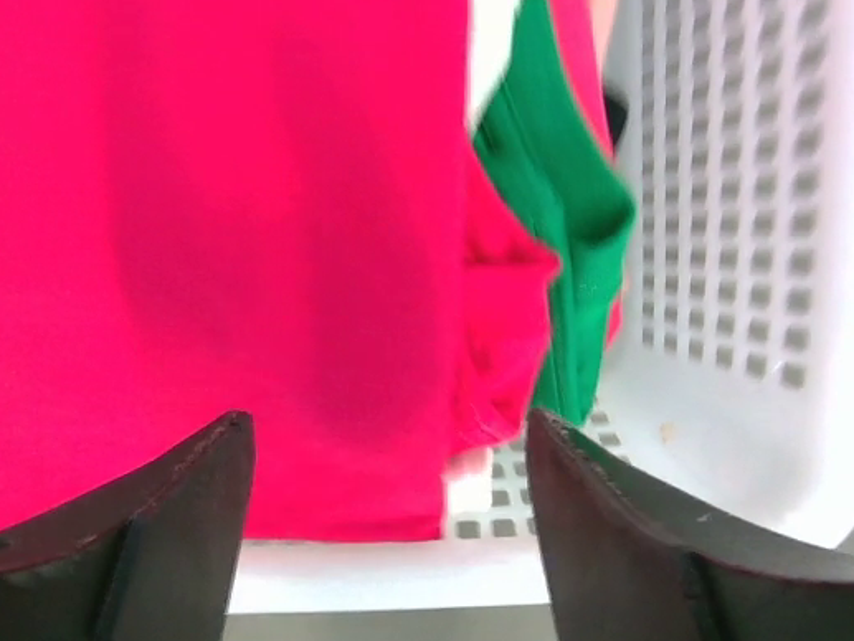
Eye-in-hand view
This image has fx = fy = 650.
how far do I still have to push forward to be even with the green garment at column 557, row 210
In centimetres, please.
6.0 cm
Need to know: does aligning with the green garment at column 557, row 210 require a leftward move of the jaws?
No
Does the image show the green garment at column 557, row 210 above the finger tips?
Yes
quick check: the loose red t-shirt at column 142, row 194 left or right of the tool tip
Left
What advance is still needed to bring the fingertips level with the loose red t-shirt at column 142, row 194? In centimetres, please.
5.3 cm
